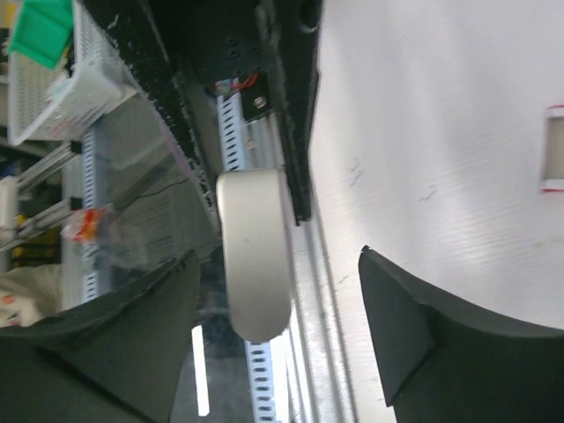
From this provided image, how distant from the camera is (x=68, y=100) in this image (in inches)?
23.08

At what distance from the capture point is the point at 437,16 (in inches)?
13.62

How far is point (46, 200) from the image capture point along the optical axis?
0.78 meters

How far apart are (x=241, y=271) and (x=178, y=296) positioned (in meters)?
0.02

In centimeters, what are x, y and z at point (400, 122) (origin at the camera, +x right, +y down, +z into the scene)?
(12.1, -9.4, 35.3)

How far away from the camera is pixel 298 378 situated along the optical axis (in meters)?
0.38

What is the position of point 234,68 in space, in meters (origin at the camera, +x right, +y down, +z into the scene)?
(-0.021, -0.062, 0.144)

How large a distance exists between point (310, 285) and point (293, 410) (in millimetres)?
141

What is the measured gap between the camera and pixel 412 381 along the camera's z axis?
9.0cm

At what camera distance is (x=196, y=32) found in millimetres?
124

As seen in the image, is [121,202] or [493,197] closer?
[493,197]

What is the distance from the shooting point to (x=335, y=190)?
0.39m

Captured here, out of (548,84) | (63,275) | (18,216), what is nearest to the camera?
(548,84)

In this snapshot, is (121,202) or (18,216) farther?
(18,216)

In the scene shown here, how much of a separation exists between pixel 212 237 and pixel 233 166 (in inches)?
4.05

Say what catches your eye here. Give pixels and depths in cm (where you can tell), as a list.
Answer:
- table [441, 132]: 33.1 cm
- white lattice basket [62, 88]

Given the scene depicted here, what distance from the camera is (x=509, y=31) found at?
1.014 ft

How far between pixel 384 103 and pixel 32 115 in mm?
706
